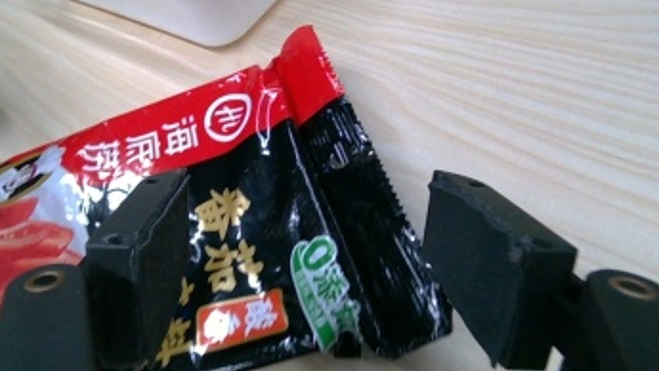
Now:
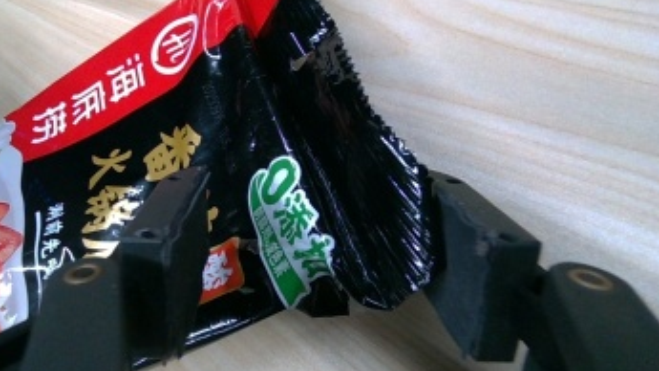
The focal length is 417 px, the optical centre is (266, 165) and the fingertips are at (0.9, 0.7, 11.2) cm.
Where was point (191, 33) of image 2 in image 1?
[244, 111]
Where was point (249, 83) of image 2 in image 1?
[296, 170]
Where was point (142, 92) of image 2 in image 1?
[195, 151]
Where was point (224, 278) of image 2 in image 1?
[270, 321]
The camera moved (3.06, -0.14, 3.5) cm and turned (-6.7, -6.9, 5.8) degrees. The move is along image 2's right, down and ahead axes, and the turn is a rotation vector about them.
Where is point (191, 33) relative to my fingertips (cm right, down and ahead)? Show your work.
Same point in image 1: (244, 111)
Lens distortion: small
With the camera's turn undone = (244, 111) rotated by (6.7, 6.9, -5.8) degrees = (286, 60)
Disparity in x = 286 - 191 = 95 px
Pixels from centre = 286 - 266 = 20 px
Depth = (focal length × move right - pixels from centre × move ahead) / disparity = (417 × 3.06 - 20 × 3.5) / 95 = (1276.02 - 70) / 95 = 1206.02 / 95 = 12.7 cm
Right of the camera = (x - centre x) × depth / focal length = (191 - 266) × 12.7 / 417 = -2.3 cm
Down from the camera = (y - centre y) × depth / focal length = (33 - 165) × 12.7 / 417 = -4.0 cm
From the fingertips = (right, down, depth) - fingertips = (-2.3, -4.0, 12.7) - (0.9, 0.7, 11.2) = (-3.2, -4.7, 1.5) cm
Between the fingers? no
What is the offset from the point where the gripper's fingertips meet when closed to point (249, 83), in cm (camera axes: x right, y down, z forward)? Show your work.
Same point in image 1: (296, 170)
Lens distortion: small
With the camera's turn undone = (296, 170) rotated by (6.7, 6.9, -5.8) degrees = (345, 115)
Disparity in x = 345 - 249 = 96 px
Pixels from centre = 345 - 266 = 79 px
Depth = (focal length × move right - pixels from centre × move ahead) / disparity = (417 × 3.06 - 79 × 3.5) / 96 = (1276.02 - 276.5) / 96 = 999.52 / 96 = 10.4 cm
Right of the camera = (x - centre x) × depth / focal length = (249 - 266) × 10.4 / 417 = -0.4 cm
Down from the camera = (y - centre y) × depth / focal length = (83 - 165) × 10.4 / 417 = -2.0 cm
From the fingertips = (right, down, depth) - fingertips = (-0.4, -2.0, 10.4) - (0.9, 0.7, 11.2) = (-1.3, -2.7, -0.8) cm
Between the fingers? no
